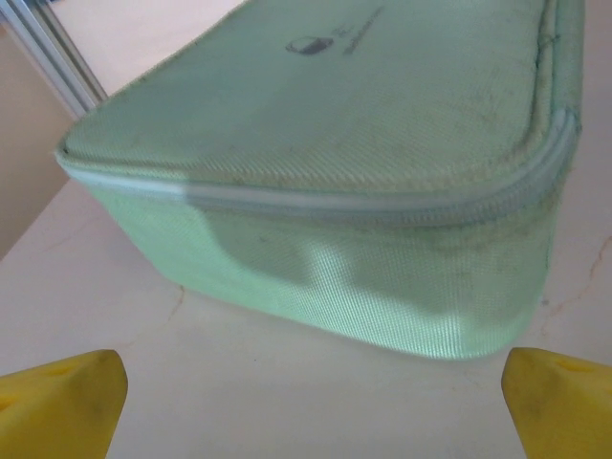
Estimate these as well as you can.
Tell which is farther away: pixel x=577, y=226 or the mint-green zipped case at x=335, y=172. pixel x=577, y=226
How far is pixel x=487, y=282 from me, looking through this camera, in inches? 4.5 in
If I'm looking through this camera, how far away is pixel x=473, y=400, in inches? 5.4 in
